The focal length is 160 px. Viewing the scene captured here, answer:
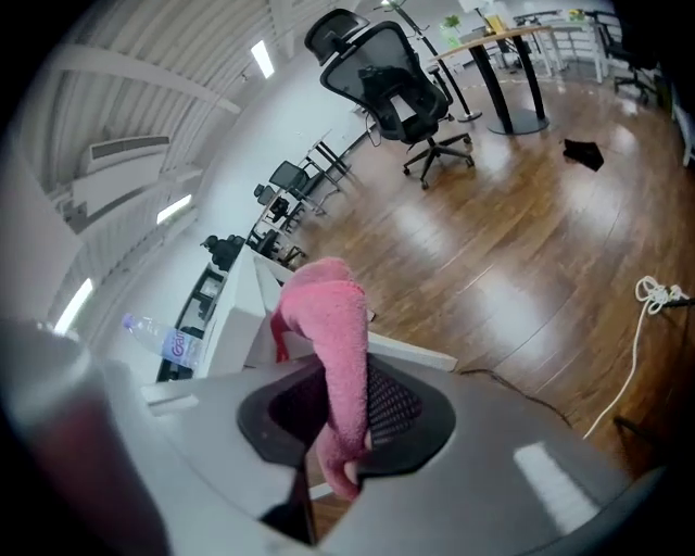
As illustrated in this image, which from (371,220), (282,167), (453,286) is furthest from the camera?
(282,167)

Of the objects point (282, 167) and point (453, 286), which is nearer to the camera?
point (453, 286)

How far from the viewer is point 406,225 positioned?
1.124 metres

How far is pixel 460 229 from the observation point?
80.0 cm

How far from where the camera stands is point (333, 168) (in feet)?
11.508

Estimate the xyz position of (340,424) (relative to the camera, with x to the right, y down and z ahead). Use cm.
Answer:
(-0.6, 8.7, 7.6)

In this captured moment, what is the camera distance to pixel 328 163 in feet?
11.458

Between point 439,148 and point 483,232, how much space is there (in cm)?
84.4

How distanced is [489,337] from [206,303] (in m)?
5.206

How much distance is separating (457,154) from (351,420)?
150.5 cm

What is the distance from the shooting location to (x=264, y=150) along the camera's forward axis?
10.236 feet

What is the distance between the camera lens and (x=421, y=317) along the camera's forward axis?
75.8cm

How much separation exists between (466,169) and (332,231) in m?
1.507

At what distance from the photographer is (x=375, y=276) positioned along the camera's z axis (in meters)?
1.119

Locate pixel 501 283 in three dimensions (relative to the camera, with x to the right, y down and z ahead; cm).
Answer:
(63.5, 4.0, 55.1)

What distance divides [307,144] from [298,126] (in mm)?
512

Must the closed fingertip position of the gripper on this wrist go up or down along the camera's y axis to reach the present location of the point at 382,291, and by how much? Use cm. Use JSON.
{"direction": "down", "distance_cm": 5.3}

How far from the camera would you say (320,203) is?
2920mm

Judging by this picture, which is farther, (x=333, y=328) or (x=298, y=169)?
(x=298, y=169)

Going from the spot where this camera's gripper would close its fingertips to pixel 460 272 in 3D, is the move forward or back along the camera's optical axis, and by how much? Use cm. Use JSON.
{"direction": "forward", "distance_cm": 60.6}

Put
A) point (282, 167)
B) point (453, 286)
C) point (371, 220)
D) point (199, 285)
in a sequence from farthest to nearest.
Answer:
point (199, 285) > point (282, 167) > point (371, 220) > point (453, 286)

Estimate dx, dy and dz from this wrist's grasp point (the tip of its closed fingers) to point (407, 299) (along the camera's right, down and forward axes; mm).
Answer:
(317, 81, 756)

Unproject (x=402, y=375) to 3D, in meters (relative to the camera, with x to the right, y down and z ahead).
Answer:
(0.026, 0.050, 0.072)

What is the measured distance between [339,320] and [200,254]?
5.512 meters

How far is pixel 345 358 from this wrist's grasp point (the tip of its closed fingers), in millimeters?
23

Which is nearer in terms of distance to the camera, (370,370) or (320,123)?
(370,370)

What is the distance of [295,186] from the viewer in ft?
7.956
